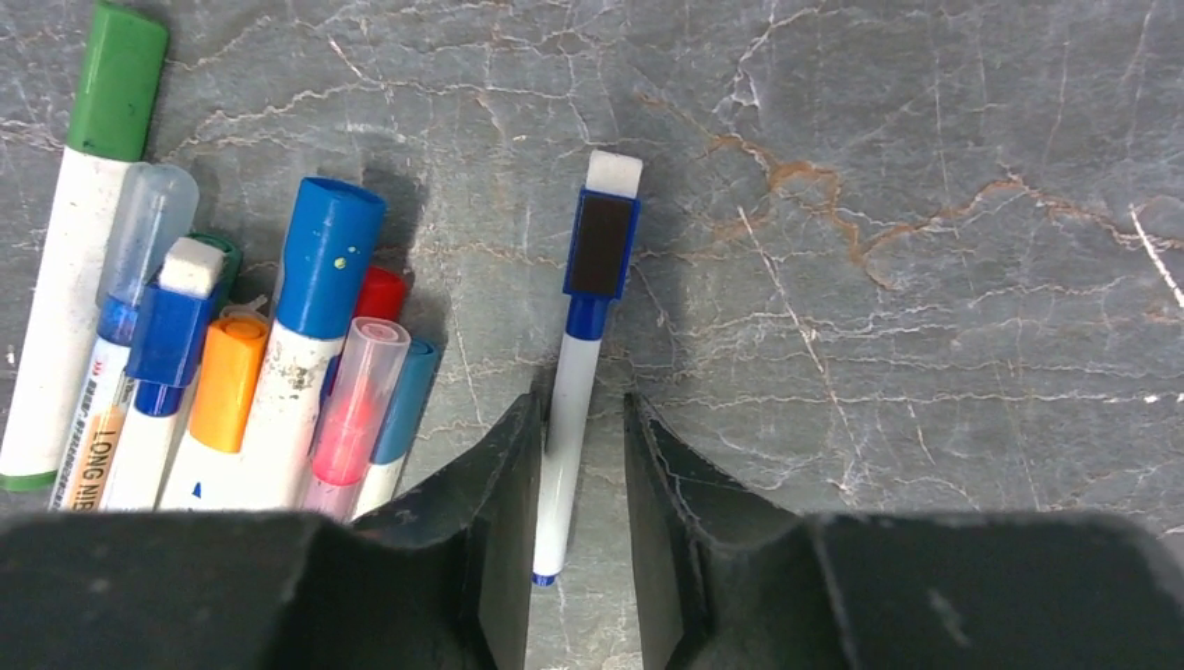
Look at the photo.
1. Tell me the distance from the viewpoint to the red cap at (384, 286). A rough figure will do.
14 cm from the camera.
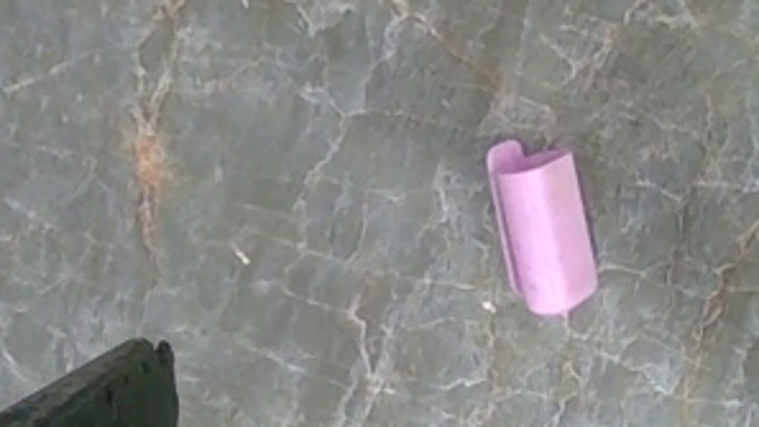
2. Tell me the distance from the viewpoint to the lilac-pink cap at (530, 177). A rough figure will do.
28 cm from the camera.
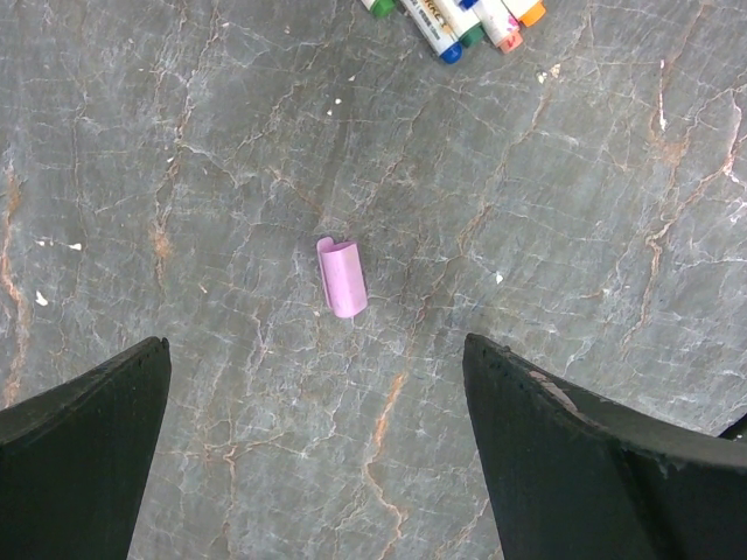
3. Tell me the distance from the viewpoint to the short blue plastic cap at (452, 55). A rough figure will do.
25 cm from the camera.
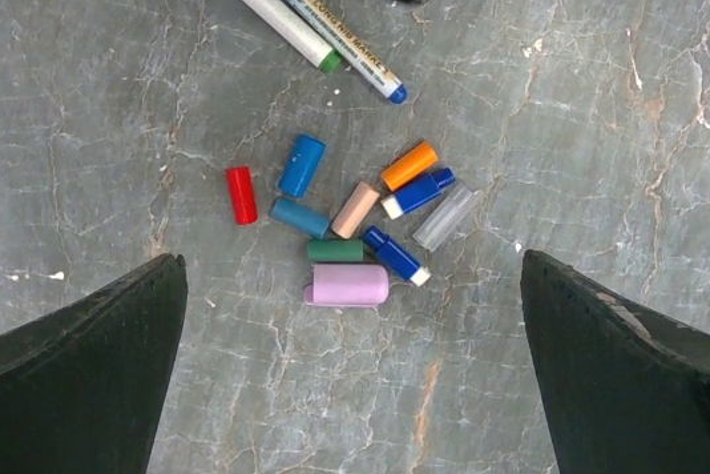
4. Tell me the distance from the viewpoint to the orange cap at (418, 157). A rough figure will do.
31 cm from the camera.
